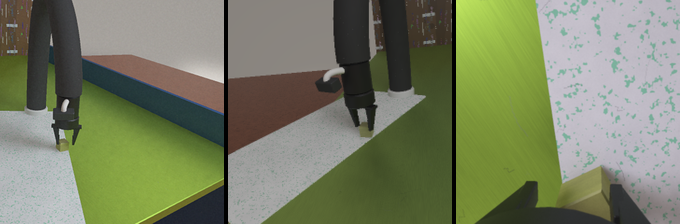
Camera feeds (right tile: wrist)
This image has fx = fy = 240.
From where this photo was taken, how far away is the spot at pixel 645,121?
It's 14.5 centimetres away.
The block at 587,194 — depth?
Close to 13.0 centimetres.
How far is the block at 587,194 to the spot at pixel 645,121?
Approximately 5.6 centimetres.
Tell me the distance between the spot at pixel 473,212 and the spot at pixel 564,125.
It comes to 9.4 centimetres.
